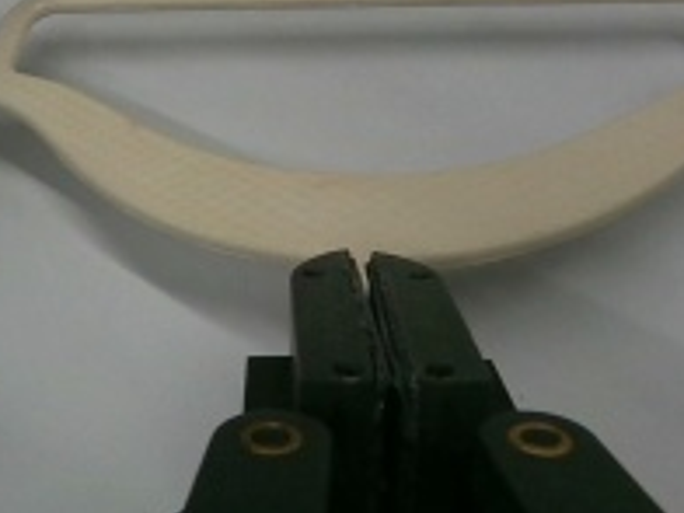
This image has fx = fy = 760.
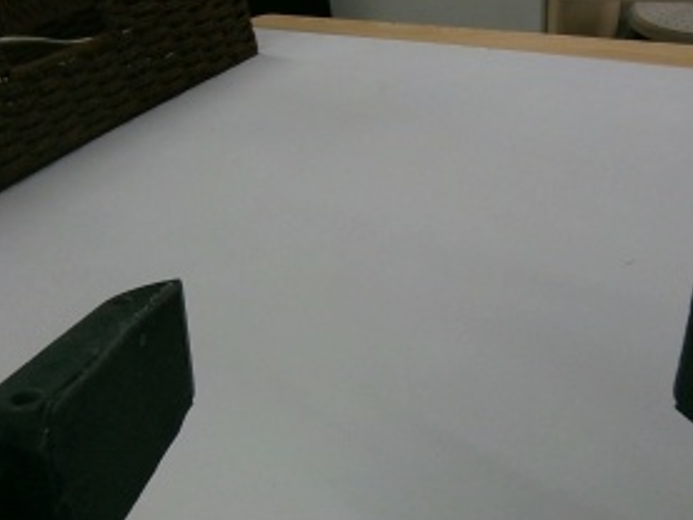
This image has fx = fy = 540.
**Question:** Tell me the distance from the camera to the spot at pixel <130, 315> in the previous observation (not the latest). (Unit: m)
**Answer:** Approximately 0.138 metres.

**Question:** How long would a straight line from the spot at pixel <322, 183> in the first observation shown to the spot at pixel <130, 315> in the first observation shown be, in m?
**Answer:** Approximately 0.046 metres.

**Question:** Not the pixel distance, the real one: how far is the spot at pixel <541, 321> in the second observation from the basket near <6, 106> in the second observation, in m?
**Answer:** Approximately 0.395 metres.

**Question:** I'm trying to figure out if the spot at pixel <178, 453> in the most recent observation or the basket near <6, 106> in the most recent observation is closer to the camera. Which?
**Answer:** The spot at pixel <178, 453> in the most recent observation.

